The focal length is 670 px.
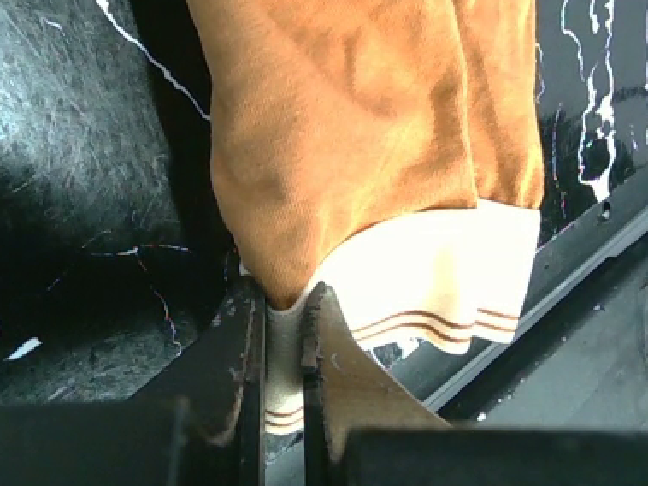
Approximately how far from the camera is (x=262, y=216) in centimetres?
12.9

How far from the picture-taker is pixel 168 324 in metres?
0.144

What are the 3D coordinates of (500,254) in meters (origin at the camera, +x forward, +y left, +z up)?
(0.163, -0.043, -0.003)

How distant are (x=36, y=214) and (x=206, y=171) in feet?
0.118

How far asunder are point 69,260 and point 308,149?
5.1cm

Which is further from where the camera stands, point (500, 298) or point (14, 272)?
point (500, 298)

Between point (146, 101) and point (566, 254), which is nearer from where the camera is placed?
point (146, 101)

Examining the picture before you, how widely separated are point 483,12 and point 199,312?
9.3 centimetres

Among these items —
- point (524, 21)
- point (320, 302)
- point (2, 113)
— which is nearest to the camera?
point (2, 113)

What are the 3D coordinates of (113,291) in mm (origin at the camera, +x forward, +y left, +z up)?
(134, 43, -10)

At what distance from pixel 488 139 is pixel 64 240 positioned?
97 millimetres

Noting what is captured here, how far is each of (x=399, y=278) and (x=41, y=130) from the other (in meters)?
0.084

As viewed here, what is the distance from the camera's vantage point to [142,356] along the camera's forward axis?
0.142 m

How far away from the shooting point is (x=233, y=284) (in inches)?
5.61

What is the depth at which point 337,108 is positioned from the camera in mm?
129

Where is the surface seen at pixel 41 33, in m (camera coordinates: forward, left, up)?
(0.113, 0.050, 0.037)

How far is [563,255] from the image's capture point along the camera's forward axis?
0.272m

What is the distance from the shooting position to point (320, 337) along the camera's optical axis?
110 mm

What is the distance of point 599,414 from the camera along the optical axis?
0.285 metres

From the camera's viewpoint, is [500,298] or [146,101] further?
[500,298]

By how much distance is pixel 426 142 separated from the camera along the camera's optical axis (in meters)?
0.146

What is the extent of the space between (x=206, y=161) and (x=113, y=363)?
46 millimetres

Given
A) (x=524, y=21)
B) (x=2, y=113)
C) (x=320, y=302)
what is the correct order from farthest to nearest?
1. (x=524, y=21)
2. (x=320, y=302)
3. (x=2, y=113)
